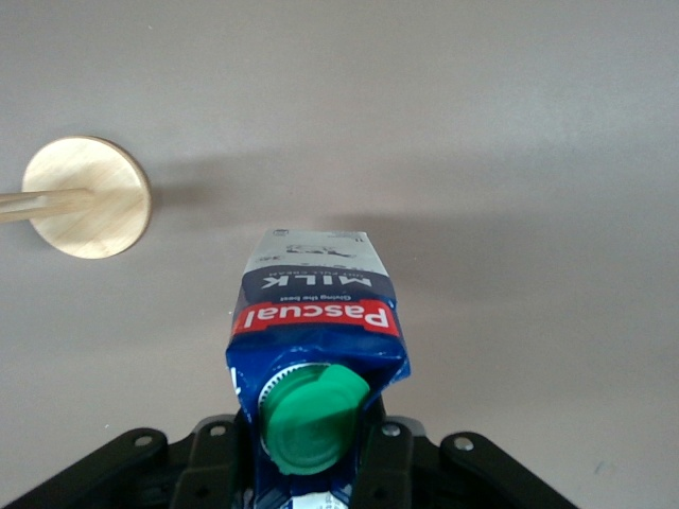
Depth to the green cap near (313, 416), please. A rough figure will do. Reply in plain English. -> The green cap near (313, 416) lies at roughly 0.12 m from the camera.
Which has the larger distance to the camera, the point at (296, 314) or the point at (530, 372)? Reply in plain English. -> Comparing the point at (530, 372) and the point at (296, 314), the more distant object is the point at (530, 372).
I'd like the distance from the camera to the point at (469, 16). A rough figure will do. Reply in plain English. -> In camera coordinates, the point at (469, 16) has a depth of 0.41 m.
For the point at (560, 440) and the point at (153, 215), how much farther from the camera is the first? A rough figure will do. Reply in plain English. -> From the camera, the point at (560, 440) is more distant than the point at (153, 215) by 0.08 m.
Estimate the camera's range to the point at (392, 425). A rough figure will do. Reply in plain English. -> The photo places the point at (392, 425) at a depth of 0.12 m.
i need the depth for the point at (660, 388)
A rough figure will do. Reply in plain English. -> The point at (660, 388) lies at roughly 0.50 m from the camera.
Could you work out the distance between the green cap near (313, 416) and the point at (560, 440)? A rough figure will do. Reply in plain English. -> Between the green cap near (313, 416) and the point at (560, 440), the distance is 0.52 m.
